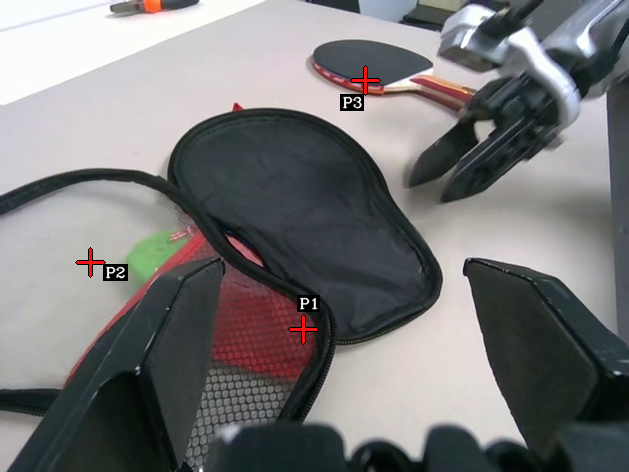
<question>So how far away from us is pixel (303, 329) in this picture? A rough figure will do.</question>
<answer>22 cm</answer>
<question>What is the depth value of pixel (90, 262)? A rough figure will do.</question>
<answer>25 cm</answer>
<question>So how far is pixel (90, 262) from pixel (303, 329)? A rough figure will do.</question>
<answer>15 cm</answer>
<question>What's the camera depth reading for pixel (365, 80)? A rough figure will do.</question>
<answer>47 cm</answer>
